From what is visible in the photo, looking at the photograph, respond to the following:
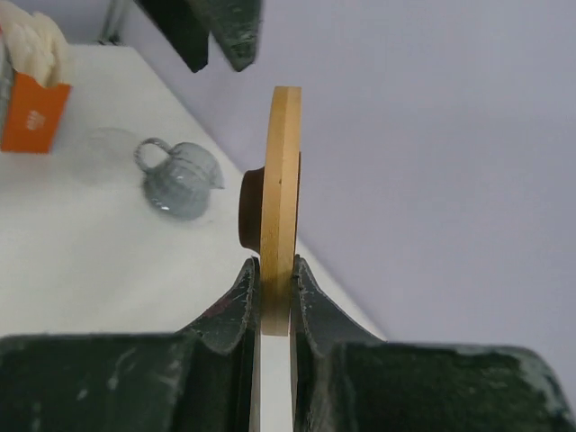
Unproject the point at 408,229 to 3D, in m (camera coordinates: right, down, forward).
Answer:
(0.205, 0.017, 0.600)

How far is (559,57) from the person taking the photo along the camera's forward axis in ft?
1.374

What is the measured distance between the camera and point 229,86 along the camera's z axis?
67.1 cm

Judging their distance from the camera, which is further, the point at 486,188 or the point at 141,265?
the point at 486,188

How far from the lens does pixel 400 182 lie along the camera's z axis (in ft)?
1.892

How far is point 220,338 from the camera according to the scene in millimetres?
71

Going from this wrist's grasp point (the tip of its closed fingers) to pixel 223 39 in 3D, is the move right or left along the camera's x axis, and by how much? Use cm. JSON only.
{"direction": "left", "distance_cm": 2.5}

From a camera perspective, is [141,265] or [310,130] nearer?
[141,265]

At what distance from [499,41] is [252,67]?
0.385m

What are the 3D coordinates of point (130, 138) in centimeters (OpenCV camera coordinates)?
(-27.3, -14.0, 60.6)

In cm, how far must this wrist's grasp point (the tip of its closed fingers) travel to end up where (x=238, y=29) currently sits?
10.7

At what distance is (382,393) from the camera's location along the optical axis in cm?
3.1

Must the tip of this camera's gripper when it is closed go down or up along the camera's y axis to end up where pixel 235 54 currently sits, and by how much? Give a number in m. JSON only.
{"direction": "up", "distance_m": 0.096}

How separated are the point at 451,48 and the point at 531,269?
0.345 metres

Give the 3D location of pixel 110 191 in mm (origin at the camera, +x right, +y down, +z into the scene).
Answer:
(-265, -41, 523)

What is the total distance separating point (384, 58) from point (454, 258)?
0.336 metres

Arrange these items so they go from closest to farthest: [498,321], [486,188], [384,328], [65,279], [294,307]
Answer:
[294,307] < [65,279] < [486,188] < [498,321] < [384,328]

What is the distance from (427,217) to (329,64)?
0.293m

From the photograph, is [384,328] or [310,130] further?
[384,328]

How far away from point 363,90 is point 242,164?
0.286 metres

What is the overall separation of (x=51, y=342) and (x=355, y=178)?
0.602 metres

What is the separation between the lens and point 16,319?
0.369 m

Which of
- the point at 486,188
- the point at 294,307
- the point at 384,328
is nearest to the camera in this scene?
the point at 294,307

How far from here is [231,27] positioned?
0.511ft

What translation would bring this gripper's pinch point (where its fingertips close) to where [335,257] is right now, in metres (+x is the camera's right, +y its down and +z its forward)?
(0.097, 0.056, 0.548)

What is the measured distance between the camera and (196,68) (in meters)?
0.240

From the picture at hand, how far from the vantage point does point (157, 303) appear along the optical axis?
1.525 ft
